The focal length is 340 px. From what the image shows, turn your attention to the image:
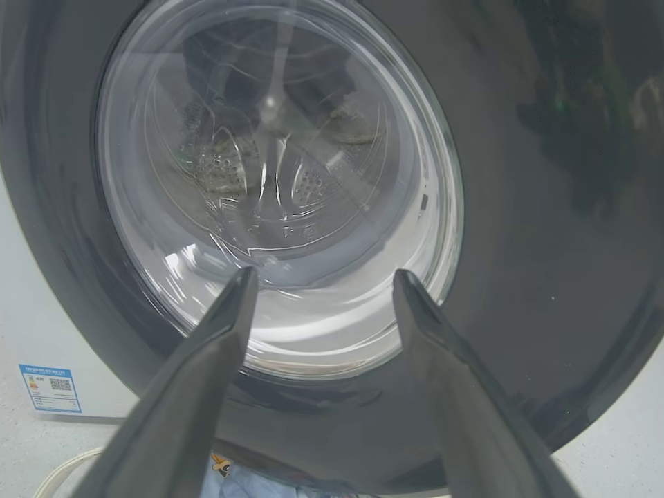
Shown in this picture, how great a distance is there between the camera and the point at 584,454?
70.9 centimetres

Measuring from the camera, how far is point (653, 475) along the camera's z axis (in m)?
0.693

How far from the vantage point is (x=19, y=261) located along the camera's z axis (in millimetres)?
340

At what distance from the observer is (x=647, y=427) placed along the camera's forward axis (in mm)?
801

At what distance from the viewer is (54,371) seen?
1.426ft

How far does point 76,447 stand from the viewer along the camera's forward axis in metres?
0.499

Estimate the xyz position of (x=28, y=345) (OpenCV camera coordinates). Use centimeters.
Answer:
(-36.5, 11.7, 40.3)

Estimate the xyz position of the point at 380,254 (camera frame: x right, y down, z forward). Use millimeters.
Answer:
(60, 7, 418)

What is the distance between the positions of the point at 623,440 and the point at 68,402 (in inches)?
43.32

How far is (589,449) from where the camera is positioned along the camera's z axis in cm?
72.3

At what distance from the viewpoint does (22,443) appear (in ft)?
1.612

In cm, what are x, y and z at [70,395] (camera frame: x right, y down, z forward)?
(-35.9, 20.2, 46.4)

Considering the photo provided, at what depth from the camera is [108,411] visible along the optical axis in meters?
0.493
